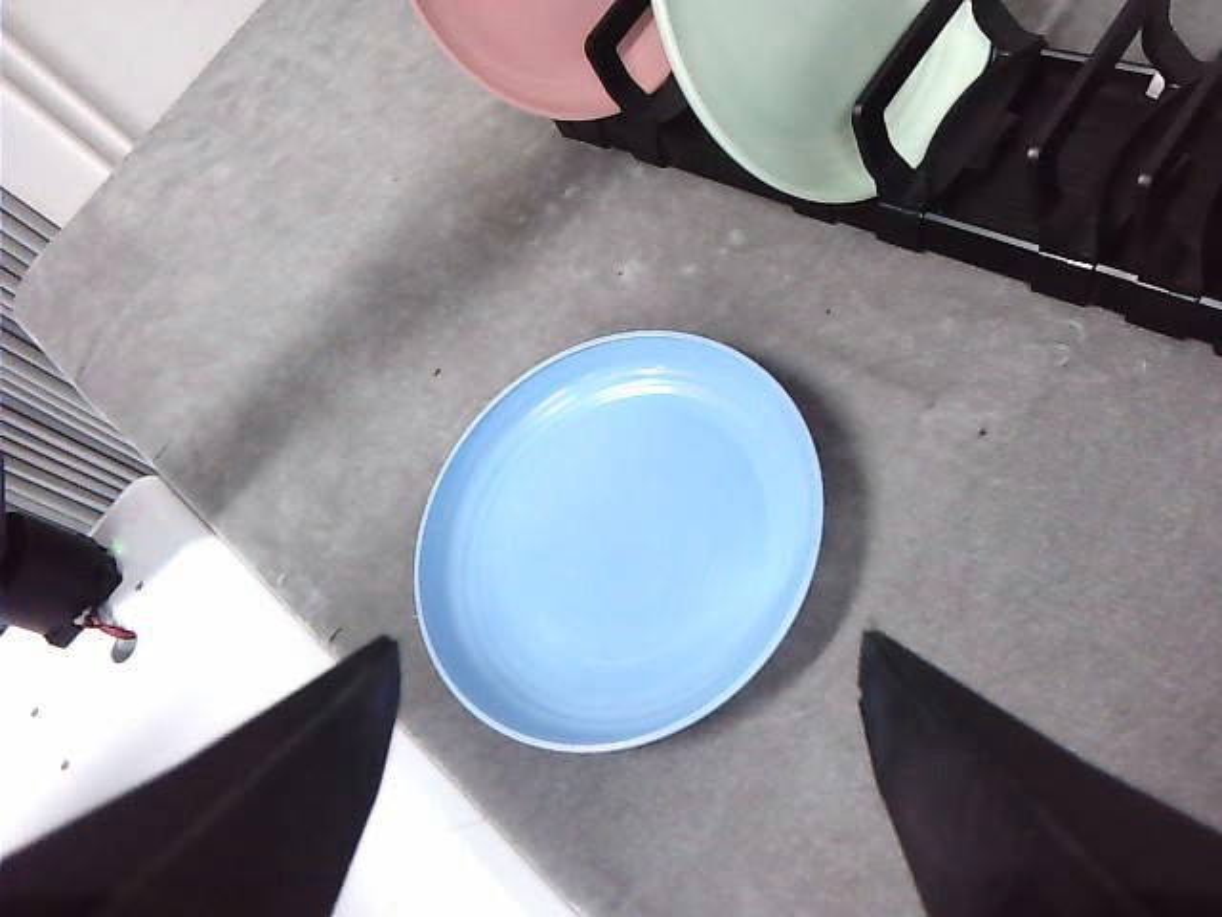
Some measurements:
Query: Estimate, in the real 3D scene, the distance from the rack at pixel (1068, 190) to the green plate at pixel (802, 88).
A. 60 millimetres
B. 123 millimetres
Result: B
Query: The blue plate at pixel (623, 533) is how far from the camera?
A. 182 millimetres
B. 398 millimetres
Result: B
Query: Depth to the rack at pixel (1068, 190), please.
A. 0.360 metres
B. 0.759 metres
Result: A
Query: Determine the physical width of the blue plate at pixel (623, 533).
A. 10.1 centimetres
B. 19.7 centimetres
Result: B
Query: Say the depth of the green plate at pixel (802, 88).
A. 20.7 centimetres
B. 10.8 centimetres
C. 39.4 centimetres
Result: C
